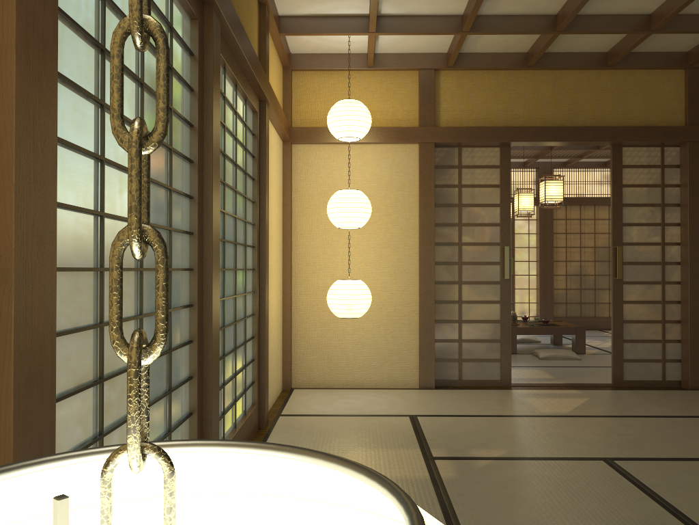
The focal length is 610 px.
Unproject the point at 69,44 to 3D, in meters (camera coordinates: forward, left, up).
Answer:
(1.47, 0.68, 0.53)

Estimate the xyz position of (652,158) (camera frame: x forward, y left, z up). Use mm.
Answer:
(5640, -2821, 963)

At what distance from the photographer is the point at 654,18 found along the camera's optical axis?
459 centimetres

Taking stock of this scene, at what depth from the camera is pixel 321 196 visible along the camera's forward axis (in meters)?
5.55

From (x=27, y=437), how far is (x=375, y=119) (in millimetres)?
4771

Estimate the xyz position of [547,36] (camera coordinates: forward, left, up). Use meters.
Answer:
(4.87, -1.59, 1.81)

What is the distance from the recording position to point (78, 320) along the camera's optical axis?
152 centimetres

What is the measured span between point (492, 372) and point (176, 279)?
3.98 m

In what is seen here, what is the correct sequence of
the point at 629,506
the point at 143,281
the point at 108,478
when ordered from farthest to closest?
the point at 629,506
the point at 143,281
the point at 108,478

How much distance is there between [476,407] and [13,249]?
4.10 metres

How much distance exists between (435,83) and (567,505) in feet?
12.9

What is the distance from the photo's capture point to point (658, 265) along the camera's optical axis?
5.63 meters

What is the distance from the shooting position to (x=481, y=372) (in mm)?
5637

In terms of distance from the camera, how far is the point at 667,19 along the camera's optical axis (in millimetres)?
4441

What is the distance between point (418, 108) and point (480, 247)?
1.41 metres

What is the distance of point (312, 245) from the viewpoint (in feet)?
18.2

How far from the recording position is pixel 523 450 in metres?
3.58

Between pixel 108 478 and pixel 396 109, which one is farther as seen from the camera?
pixel 396 109

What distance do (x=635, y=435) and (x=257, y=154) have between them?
3.08 meters

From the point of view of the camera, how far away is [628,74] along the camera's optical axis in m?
5.52

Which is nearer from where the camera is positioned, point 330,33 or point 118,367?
point 118,367

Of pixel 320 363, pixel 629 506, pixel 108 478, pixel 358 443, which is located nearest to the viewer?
pixel 108 478

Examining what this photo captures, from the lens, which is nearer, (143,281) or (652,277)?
(143,281)
